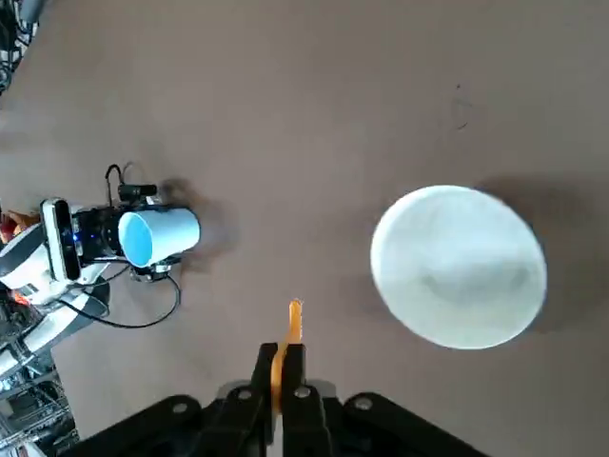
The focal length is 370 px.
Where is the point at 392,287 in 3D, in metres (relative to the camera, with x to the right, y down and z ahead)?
(0.069, 0.046, 0.294)

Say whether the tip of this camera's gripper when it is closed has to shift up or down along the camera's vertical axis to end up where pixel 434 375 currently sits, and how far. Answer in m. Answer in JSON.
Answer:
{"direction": "down", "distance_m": 0.079}

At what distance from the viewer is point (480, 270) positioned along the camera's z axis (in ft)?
0.875

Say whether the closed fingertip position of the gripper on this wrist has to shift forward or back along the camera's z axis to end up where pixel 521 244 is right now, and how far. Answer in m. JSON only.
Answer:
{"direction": "forward", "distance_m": 0.072}

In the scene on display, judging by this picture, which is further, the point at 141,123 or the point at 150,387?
the point at 150,387

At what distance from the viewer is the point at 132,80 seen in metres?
0.540

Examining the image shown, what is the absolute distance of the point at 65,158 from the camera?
0.780 metres

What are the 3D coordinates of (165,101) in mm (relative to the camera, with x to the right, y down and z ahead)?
(-193, -176, 501)

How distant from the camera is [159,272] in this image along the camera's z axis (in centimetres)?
51.5

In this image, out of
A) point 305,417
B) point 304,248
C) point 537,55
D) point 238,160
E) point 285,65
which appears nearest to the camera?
point 305,417

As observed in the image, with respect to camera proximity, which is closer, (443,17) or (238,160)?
(443,17)

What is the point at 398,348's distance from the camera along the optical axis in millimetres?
354

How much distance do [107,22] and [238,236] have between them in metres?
0.392

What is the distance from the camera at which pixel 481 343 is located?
0.265 m

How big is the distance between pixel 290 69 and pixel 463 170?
0.191m

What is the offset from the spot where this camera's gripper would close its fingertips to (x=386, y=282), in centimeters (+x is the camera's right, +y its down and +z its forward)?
(7.3, -1.3, 13.9)

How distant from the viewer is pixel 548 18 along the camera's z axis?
22.5 cm

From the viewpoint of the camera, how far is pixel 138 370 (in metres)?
0.806

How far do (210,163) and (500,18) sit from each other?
0.343 metres

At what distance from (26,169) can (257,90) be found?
0.909 metres

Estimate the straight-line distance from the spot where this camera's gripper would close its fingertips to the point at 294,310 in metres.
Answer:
0.027

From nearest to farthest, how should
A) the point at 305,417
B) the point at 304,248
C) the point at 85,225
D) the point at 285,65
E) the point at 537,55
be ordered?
the point at 305,417, the point at 537,55, the point at 285,65, the point at 304,248, the point at 85,225

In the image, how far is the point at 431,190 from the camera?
0.866 ft

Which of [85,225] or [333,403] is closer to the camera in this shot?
[333,403]

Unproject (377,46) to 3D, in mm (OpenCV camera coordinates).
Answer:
(58, -149, 297)

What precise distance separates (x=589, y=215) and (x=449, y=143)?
0.337 feet

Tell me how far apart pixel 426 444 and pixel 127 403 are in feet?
3.366
